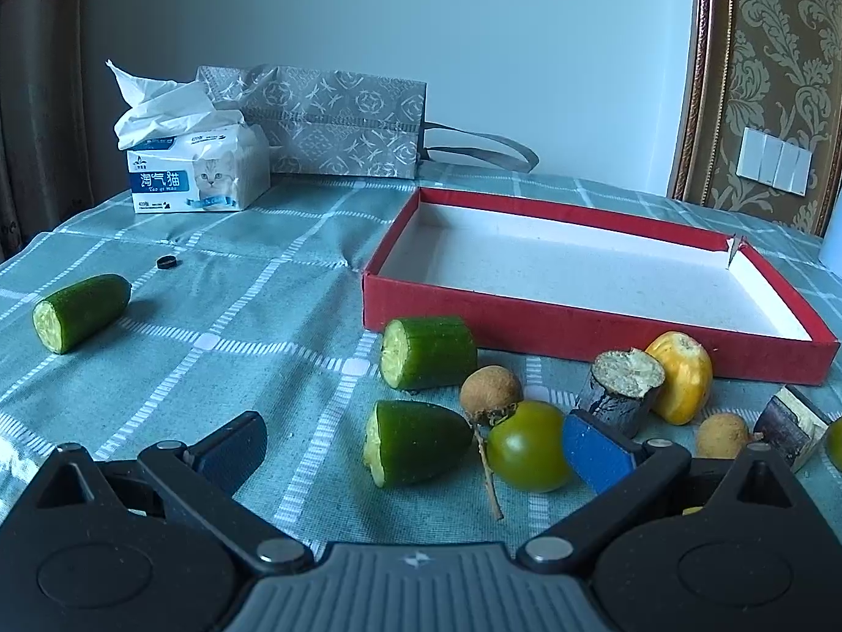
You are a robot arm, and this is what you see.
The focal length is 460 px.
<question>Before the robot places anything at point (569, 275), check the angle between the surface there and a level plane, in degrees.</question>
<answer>1</answer>
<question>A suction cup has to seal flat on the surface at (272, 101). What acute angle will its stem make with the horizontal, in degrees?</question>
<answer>15</answer>
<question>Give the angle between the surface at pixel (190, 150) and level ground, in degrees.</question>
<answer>50</answer>
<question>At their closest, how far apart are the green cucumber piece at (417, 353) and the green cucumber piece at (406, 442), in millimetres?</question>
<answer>35</answer>
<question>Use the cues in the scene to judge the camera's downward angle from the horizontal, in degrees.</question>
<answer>32</answer>
